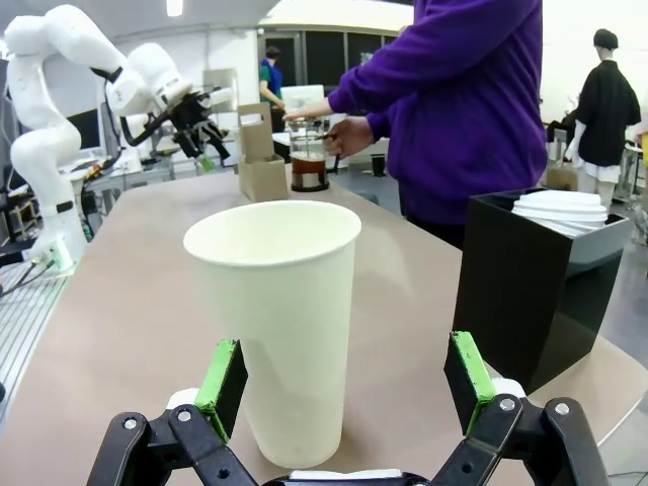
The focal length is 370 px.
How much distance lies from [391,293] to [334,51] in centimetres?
678.1

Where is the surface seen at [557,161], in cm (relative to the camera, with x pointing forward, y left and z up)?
(402.6, -302.5, 115.6)

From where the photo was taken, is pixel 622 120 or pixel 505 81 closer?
pixel 505 81

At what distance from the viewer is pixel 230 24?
5555mm

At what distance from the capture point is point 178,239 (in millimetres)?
636

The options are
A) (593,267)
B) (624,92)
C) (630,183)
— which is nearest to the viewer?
(593,267)

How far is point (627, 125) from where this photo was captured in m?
1.73

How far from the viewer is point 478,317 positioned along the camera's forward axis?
0.31m

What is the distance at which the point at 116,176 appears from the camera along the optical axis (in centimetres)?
209.2

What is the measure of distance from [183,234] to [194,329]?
1.057 ft

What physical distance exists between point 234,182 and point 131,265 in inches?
21.36

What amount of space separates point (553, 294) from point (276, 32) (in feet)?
22.46

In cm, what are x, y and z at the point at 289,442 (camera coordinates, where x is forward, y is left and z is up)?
(20.2, 2.1, -11.6)

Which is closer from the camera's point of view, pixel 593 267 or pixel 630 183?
pixel 593 267

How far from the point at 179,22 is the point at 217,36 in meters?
0.84

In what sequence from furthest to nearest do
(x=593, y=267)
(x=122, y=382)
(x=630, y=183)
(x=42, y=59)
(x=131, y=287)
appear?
(x=630, y=183) → (x=42, y=59) → (x=131, y=287) → (x=122, y=382) → (x=593, y=267)

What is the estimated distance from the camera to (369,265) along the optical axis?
0.51 meters

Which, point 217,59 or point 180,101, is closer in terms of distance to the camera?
point 180,101

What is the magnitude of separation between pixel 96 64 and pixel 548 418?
1.05 m

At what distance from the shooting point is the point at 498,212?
0.875ft

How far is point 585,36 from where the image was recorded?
12.205 ft

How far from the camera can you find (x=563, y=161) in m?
3.91

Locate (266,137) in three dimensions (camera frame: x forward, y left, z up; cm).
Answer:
(86.0, 13.7, 27.5)
